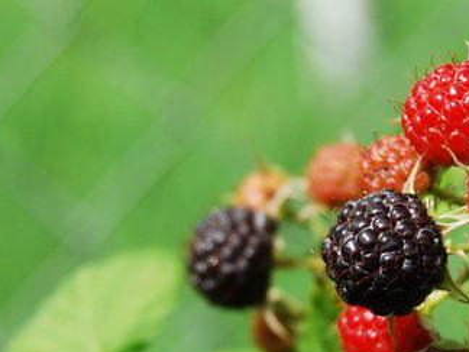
Could you tell me whether the blackberry at (385, 252) would fit into a gap 3 centimeters wide? Reply YES or NO.
Answer: YES.
Please determine how far apart the red raspberry at (459, 113) and the berry cluster at (408, 241) are. [cm]
Answer: 1.6
How far is the blackberry at (385, 252) from where the picture was taken in cm?
Answer: 17.8
